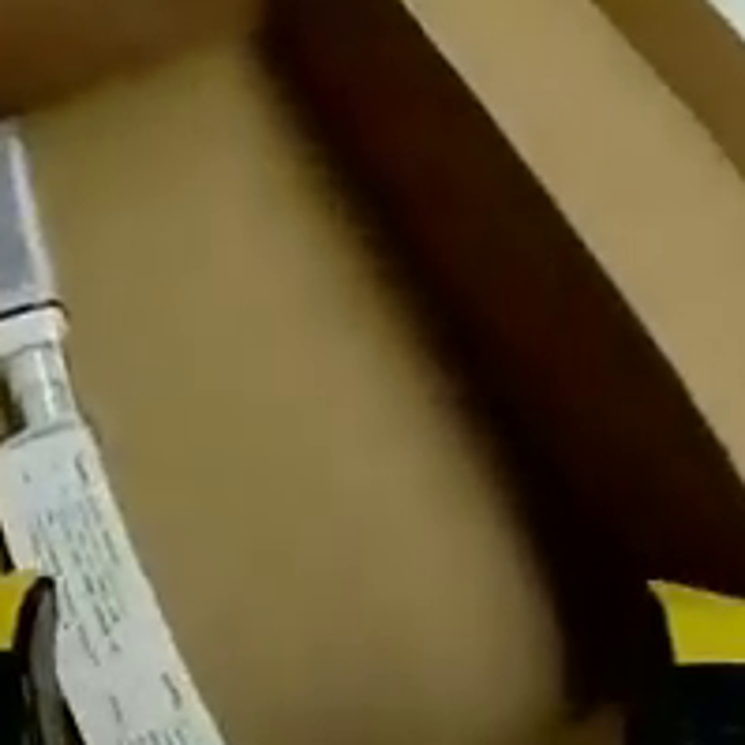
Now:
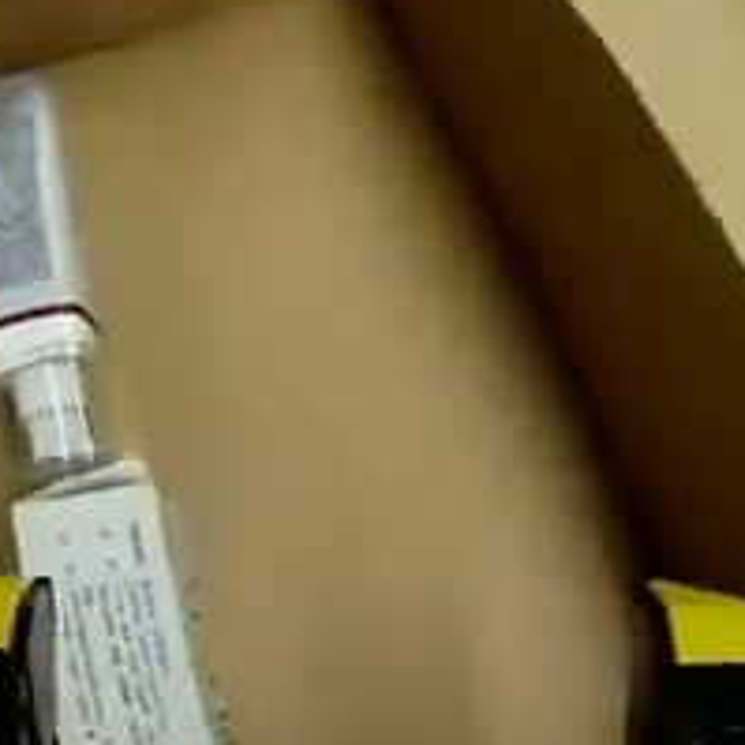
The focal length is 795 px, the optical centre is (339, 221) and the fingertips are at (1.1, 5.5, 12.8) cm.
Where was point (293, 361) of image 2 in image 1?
[234, 344]
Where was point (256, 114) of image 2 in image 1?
[191, 149]
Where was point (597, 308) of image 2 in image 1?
[486, 296]
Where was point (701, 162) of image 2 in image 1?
[561, 190]
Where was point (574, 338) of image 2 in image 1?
[470, 324]
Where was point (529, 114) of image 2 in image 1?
[417, 141]
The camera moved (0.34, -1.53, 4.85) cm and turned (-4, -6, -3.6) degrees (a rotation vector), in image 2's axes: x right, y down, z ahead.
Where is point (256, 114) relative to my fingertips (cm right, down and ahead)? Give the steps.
Same point in image 1: (191, 149)
Lens distortion: too large to triangulate
Estimated depth ≈ 24.9 cm
Right of the camera = (x - centre x) × depth / focal length = (256 - 339) × 24.9 / 795 = -2.6 cm
Down from the camera = (y - centre y) × depth / focal length = (114 - 221) × 24.9 / 795 = -3.4 cm
Offset = (right, down, depth) - fingertips = (-2.6, -3.4, 24.9) - (1.1, 5.5, 12.8) = (-3.7, -8.9, 12.1) cm
Between the fingers? no
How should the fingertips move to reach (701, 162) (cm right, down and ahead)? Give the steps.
Same point in image 1: (561, 190)
Lens distortion: too large to triangulate
Estimated depth ≈ 14.0 cm
Right of the camera ≈ 6.9 cm
Down from the camera ≈ -1.1 cm
Offset = (right, down, depth) - fingertips = (6.9, -1.1, 14.0) - (1.1, 5.5, 12.8) = (5.8, -6.6, 1.2) cm
Between the fingers? no
